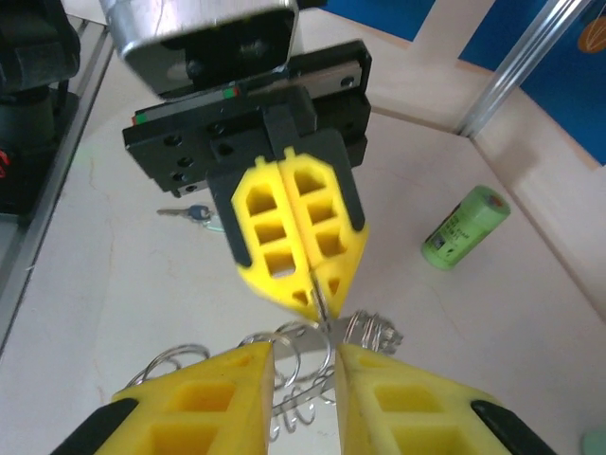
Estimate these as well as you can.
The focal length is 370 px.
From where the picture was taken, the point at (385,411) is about 0.063 m away.
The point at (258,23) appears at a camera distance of 0.088 m.
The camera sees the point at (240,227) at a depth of 0.133 m.
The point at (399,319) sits 0.398 m from the camera.
